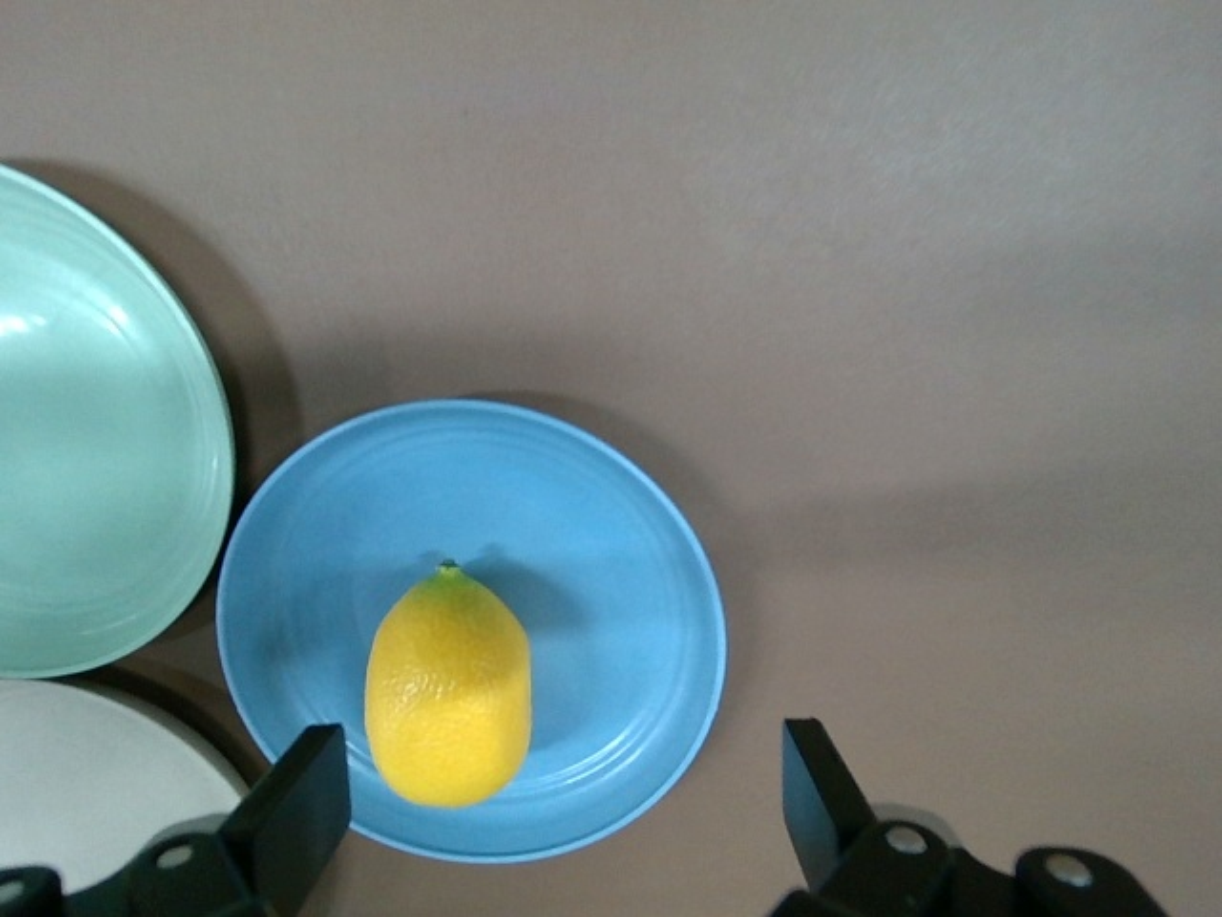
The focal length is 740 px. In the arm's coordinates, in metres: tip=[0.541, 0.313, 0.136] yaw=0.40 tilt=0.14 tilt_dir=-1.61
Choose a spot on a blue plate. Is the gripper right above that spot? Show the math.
Blue plate: at (631, 574)
Where the gripper would land: (603, 536)
Offset right in the image ≈ 0.010 m
Offset up in the image ≈ -0.015 m
Image right, in the arm's axes = (cos(yaw), sin(yaw)) = (cos(0.40), sin(0.40)) = (0.921, 0.389)
Image up, in the arm's axes = (-sin(yaw), cos(yaw)) = (-0.389, 0.921)
Move = offset right · image right + offset up · image up = 0.010 · (0.921, 0.389) + (-0.015) · (-0.389, 0.921) = (0.015, -0.010) m
New position = tip + move = (0.541, 0.313) + (0.015, -0.010) = (0.556, 0.303) m
Distance to move = √(0.015² + (-0.010)²) = 0.018 m
Lined up (within 0.02 m)? 0.018 < 0.02, so yes
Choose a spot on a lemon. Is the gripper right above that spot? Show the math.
Lemon: at (449, 688)
Where the gripper would land: (603, 536)
Offset right in the image ≈ -0.051 m
Offset up in the image ≈ -0.038 m
Image right, in the arm's axes = (cos(yaw), sin(yaw)) = (cos(0.40), sin(0.40)) = (0.921, 0.389)
Image up, in the arm's axes = (-sin(yaw), cos(yaw)) = (-0.389, 0.921)
Move = offset right · image right + offset up · image up = -0.051 · (0.921, 0.389) + (-0.038) · (-0.389, 0.921) = (-0.032, -0.055) m
New position = tip + move = (0.541, 0.313) + (-0.032, -0.055) = (0.509, 0.258) m
Distance to move = √((-0.032)² + (-0.055)²) = 0.064 m
Lined up (within 0.02 m)? 0.064 ≥ 0.02, so no
